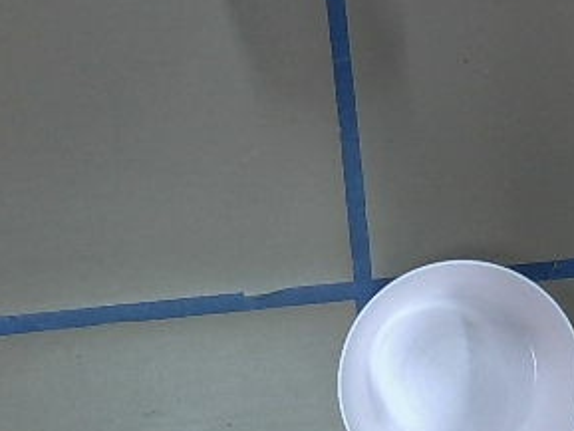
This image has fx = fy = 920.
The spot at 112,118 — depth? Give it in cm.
Looks like 51.2 cm.

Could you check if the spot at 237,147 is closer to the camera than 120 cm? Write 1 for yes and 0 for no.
1

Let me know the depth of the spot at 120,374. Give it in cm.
49.9 cm or so.

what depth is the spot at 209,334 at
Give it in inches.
It's 19.5 in away.

